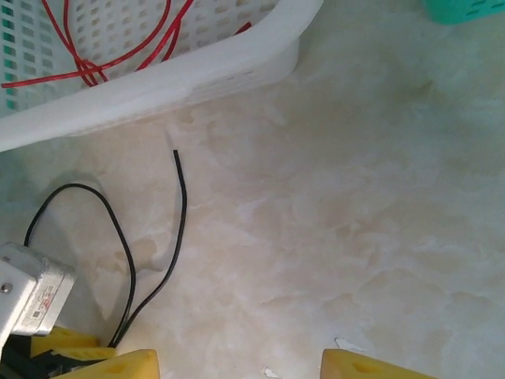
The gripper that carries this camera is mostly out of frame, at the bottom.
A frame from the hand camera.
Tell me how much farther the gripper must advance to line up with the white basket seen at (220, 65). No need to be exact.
Around 8 centimetres
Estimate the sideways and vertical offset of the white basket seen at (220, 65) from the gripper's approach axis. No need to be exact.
Left: 1 centimetre, then up: 7 centimetres
